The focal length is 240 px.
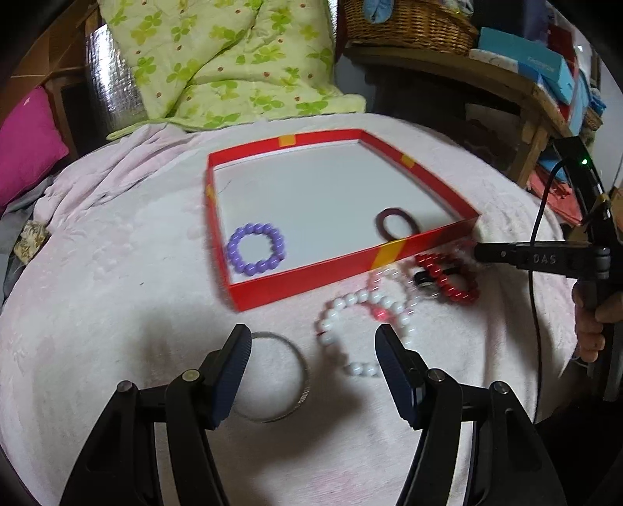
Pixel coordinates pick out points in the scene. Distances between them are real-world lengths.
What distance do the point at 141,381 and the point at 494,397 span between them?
0.696 feet

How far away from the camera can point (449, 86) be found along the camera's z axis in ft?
2.046

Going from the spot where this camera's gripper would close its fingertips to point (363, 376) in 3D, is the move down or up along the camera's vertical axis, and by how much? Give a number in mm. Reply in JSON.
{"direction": "down", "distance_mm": 37}

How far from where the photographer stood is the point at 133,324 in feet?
0.537

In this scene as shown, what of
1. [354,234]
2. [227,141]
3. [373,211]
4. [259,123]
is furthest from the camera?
[259,123]

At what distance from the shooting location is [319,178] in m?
0.288

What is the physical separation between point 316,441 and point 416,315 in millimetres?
116

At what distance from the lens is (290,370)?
14.7 cm

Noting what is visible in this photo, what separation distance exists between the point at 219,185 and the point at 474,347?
1.092 feet

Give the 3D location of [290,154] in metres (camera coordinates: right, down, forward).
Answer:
(-0.031, -0.173, 0.338)

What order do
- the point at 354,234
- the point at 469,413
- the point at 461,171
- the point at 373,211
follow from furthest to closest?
the point at 461,171, the point at 373,211, the point at 354,234, the point at 469,413

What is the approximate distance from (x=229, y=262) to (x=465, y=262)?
0.717ft

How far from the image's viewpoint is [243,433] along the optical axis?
118 mm

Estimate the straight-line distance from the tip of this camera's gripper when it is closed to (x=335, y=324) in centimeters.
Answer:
4.1

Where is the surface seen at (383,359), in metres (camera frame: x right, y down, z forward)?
(0.034, 0.043, 0.103)

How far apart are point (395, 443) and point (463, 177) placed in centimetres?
41.5

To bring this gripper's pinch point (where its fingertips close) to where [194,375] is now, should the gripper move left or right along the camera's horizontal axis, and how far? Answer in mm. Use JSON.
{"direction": "left", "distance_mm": 42}

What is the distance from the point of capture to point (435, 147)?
427mm

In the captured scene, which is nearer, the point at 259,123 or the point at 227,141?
the point at 227,141

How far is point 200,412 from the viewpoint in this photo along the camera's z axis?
61 millimetres

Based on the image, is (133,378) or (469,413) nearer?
(469,413)

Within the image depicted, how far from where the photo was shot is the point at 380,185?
0.280 metres

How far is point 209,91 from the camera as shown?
57.7 cm

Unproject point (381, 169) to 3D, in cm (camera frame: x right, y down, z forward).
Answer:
(10.1, -14.0, 31.3)

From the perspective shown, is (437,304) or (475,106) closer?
(437,304)

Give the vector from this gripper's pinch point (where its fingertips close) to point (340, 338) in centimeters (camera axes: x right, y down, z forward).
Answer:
(2.1, 1.5, 2.9)

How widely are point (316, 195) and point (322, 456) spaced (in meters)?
0.247
